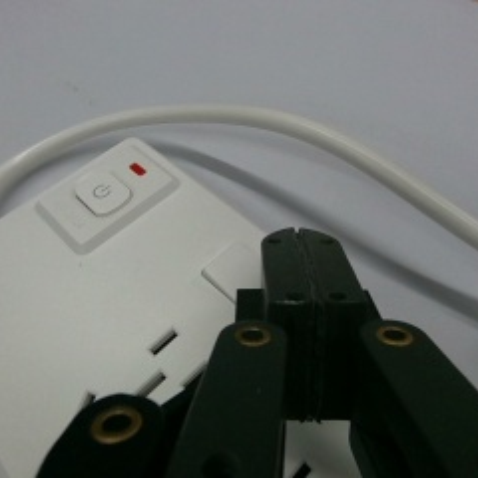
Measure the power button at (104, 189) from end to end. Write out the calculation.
Actual size ~ 1.3 cm
Opposite edges: (87, 207), (117, 177)
Apparent size = sqrt((117 - 87)**2 + (207 - 177)**2) = 42 px
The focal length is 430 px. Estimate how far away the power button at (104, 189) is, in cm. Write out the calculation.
Depth = focal length * actual size / apparent size = 430 * 1.3 / 42 = 13.3 cm
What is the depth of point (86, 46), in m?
0.235
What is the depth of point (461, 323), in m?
0.134
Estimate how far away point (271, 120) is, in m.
0.143
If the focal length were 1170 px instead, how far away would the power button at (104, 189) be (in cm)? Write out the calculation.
Depth = focal length * actual size / apparent size = 1170 * 1.3 / 42 = 36.2 cm
